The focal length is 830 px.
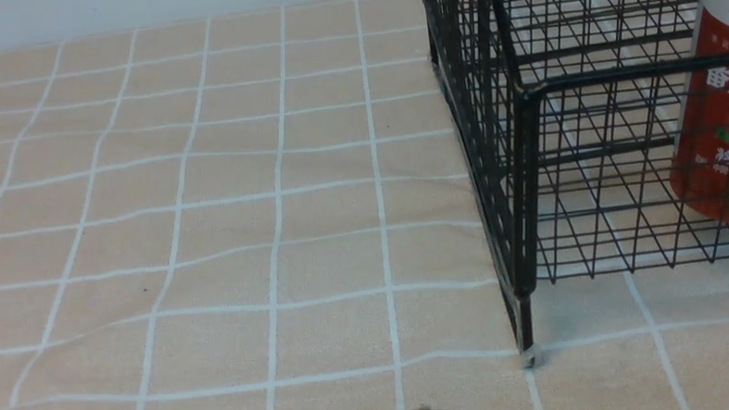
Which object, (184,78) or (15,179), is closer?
(15,179)

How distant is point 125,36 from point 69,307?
0.271m

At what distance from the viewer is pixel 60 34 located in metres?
0.594

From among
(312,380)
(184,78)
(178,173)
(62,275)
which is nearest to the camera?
(312,380)

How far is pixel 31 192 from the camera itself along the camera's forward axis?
1.458 feet

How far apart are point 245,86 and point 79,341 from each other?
0.690 feet

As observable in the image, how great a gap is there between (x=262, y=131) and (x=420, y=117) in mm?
87

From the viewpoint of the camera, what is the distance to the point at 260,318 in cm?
34.6

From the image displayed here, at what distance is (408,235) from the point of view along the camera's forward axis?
37.9 cm

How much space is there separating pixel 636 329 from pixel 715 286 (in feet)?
0.135

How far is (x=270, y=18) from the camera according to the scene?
578 millimetres

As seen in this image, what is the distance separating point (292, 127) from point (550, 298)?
191 mm

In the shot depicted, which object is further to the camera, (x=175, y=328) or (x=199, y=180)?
(x=199, y=180)

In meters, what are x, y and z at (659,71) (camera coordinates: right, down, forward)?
(0.082, -0.037, 0.234)

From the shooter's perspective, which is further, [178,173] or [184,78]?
[184,78]

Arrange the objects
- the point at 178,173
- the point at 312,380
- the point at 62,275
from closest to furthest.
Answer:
the point at 312,380
the point at 62,275
the point at 178,173

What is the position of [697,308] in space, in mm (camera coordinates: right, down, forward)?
(130, 40, 321)

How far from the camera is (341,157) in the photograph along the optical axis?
0.436m

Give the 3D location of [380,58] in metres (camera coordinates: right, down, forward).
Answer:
(0.010, -0.088, 0.515)

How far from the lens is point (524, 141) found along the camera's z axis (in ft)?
0.809

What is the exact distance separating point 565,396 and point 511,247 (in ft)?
0.199

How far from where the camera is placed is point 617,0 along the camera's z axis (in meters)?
0.526

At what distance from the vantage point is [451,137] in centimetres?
43.8
